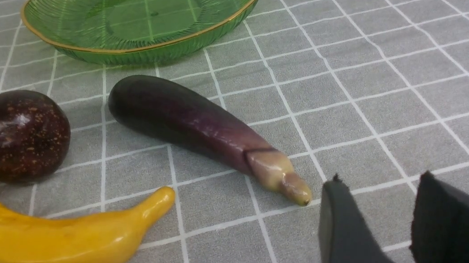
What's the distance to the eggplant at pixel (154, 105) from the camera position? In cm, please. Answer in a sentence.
Along the camera's viewing axis, the eggplant at pixel (154, 105) is 28.2 centimeters out.
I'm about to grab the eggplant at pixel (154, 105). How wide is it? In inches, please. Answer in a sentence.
The physical width of the eggplant at pixel (154, 105) comes out to 1.3 inches.
